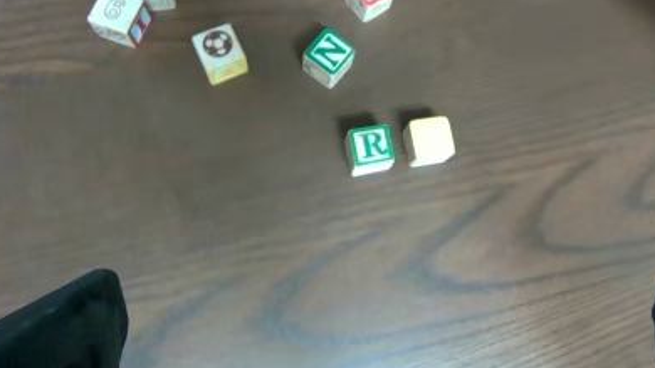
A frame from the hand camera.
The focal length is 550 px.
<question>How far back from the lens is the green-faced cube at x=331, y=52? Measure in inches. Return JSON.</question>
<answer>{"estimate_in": 16.3}</answer>
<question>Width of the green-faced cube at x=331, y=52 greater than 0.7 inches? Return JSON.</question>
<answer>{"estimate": true}</answer>
